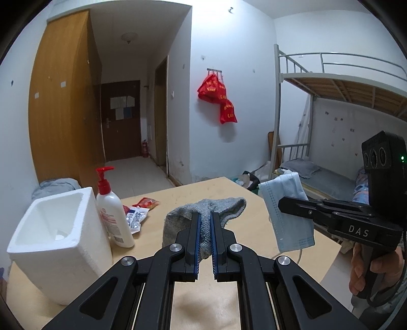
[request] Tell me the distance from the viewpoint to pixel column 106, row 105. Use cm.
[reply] About 303.7 centimetres from the camera.
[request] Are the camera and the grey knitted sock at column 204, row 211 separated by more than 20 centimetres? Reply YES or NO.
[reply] NO
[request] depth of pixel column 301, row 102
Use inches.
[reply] Roughly 72.9 inches.
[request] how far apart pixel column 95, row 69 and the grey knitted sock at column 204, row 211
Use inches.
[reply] Roughly 132.0 inches in a straight line.
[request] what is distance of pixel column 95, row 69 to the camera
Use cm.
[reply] Maybe 185.4 centimetres.
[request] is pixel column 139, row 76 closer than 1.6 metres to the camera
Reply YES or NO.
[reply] NO
